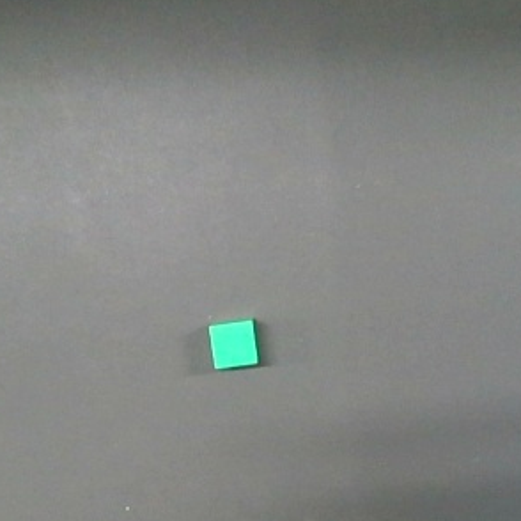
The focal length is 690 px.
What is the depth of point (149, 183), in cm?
56.9
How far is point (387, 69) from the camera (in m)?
0.558
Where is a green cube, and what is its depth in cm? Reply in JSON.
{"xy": [234, 337], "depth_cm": 56.7}
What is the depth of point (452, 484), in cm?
60.3
